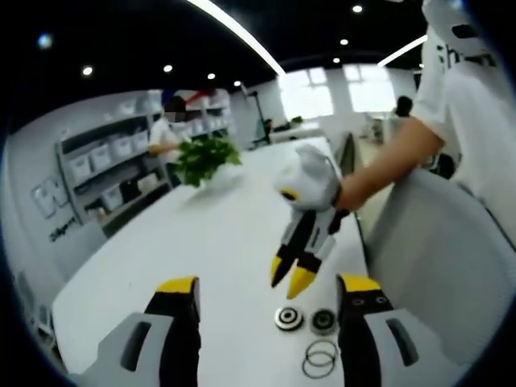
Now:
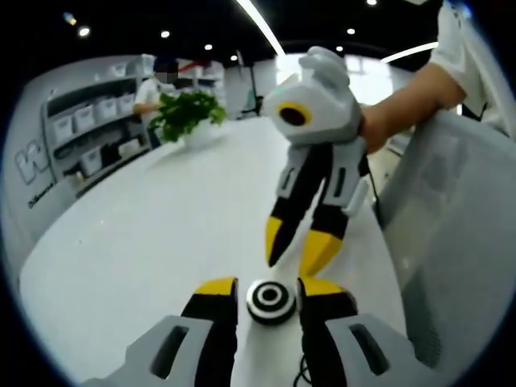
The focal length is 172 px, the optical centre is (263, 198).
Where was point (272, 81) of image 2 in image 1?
[277, 101]
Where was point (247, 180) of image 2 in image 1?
[268, 228]
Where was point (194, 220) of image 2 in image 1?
[232, 267]
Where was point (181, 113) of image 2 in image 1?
[200, 161]
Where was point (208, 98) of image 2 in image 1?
[223, 145]
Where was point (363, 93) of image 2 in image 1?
[365, 102]
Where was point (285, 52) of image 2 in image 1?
[285, 72]
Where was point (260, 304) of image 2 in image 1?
[282, 320]
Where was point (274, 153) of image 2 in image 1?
hidden
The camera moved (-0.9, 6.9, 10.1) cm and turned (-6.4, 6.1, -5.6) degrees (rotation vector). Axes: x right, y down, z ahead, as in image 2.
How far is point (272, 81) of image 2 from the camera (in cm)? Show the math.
Match in image 1: (277, 101)
Lens distortion: too large to triangulate
Depth by eye ≈ 405.3 cm
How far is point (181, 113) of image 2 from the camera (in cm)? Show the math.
Match in image 1: (200, 161)
Lens distortion: too large to triangulate
Depth by eye ≈ 59.0 cm
